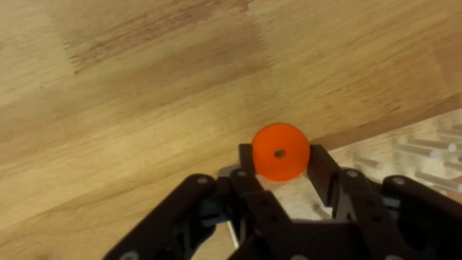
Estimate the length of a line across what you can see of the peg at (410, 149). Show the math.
Real span ≈ 3.2 cm
Opposite edges: (393, 146), (440, 155)
Apparent span = √((440 - 393)² + (155 - 146)²) = 48 px
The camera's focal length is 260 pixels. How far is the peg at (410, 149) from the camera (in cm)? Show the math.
Depth = focal length · real span / apparent span = 260 · 3.2 / 48 = 17.3 cm
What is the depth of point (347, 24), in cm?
20.7
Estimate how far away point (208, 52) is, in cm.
19.4
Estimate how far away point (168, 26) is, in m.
0.188
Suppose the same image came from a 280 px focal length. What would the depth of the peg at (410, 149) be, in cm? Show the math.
Depth = focal length · real span / apparent span = 280 · 3.2 / 48 = 18.7 cm
